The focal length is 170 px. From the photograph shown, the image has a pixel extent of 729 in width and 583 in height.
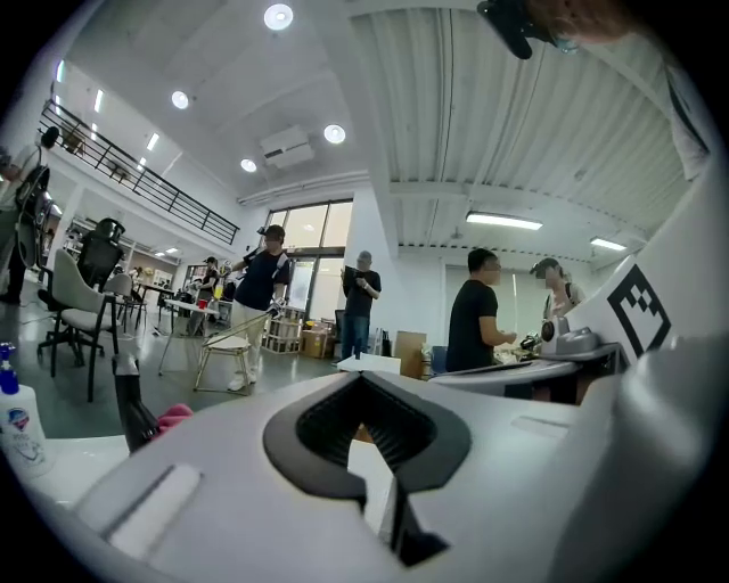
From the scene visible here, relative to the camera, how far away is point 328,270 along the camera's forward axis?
15.113 ft

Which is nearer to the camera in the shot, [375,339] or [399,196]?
[399,196]

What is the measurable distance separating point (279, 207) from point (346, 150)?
3.178 m

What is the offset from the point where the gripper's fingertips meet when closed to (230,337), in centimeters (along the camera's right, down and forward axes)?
(-99.2, 33.1, 101.8)

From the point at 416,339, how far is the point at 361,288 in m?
2.073

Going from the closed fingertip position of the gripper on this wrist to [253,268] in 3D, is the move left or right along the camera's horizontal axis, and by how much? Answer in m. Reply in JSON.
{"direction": "left", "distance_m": 1.020}

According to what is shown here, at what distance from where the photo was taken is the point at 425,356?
2853 millimetres

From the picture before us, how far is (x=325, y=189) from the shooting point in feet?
15.796

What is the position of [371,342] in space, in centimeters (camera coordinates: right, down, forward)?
(25.4, 101.3, 312.3)

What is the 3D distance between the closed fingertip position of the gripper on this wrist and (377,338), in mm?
3214

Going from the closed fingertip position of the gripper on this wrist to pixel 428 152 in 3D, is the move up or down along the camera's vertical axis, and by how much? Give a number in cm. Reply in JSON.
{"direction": "up", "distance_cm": 157.5}

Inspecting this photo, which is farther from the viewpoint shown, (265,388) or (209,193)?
(209,193)

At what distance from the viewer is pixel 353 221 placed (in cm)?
440.1

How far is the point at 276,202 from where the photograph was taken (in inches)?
208.13

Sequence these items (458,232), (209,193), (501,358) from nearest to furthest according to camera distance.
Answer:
(458,232) < (501,358) < (209,193)

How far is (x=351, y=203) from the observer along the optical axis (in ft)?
16.308

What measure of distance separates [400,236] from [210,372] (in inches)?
148.52

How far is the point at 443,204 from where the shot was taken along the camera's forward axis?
2335 mm

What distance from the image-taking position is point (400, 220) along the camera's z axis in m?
2.953

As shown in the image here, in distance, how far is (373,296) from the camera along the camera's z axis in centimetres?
203.2

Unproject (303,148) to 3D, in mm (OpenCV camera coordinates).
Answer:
(-1484, -3802, 3821)

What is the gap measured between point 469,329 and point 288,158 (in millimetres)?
5800

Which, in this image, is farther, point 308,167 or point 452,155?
point 308,167

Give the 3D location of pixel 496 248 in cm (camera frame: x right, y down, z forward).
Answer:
(309.6, -88.3, 322.4)

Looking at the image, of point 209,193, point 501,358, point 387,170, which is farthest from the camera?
point 209,193

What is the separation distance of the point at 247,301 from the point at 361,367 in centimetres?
118.8

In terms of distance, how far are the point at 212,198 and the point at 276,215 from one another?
7.710 feet
